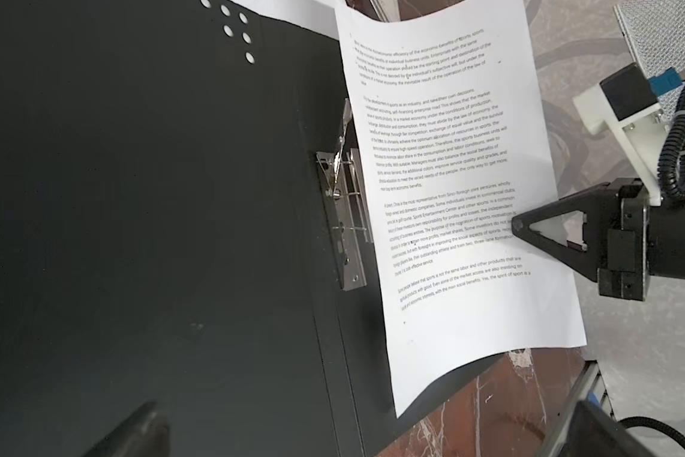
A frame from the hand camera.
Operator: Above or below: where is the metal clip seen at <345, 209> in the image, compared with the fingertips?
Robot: Above
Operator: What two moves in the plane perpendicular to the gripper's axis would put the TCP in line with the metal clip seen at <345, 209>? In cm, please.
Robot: Left: 1.3 cm; down: 6.4 cm
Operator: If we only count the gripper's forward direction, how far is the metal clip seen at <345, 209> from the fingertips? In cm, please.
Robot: 21.5 cm
